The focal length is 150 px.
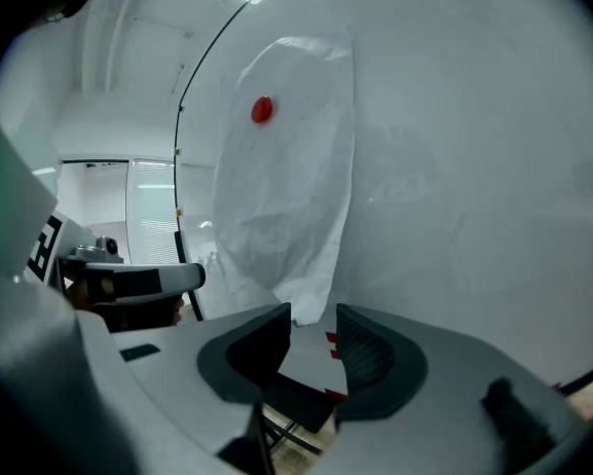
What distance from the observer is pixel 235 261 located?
203 millimetres

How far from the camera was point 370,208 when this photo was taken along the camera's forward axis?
87 mm

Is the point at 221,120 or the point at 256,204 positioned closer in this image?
the point at 256,204

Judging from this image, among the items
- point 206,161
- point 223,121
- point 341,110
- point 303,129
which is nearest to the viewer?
point 341,110

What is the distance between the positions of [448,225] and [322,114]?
0.112 m

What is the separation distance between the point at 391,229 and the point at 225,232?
0.202 m

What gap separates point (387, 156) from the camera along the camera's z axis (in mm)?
74

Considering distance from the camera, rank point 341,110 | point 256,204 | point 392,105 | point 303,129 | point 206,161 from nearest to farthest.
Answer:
point 392,105, point 341,110, point 303,129, point 256,204, point 206,161

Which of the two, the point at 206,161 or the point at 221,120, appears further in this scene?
the point at 206,161

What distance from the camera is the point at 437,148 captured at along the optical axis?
0.056 meters

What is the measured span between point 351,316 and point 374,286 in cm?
2.4

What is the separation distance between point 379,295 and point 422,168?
0.082 metres

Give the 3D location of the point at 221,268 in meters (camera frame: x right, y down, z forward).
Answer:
(-0.124, 0.052, 0.245)

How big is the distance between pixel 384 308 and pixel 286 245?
92 mm

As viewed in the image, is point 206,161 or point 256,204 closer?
point 256,204

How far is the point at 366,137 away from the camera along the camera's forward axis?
0.080 meters

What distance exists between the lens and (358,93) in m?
0.075

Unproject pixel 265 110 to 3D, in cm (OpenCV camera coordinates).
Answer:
(-3.3, -12.5, 12.6)

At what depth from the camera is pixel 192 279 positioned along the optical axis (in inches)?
4.33

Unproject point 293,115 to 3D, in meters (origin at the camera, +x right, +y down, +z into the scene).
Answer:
(-0.005, -0.104, 0.112)

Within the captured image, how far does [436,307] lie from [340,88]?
16.0 centimetres

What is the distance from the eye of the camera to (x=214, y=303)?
0.317 metres

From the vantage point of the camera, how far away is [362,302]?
0.324ft
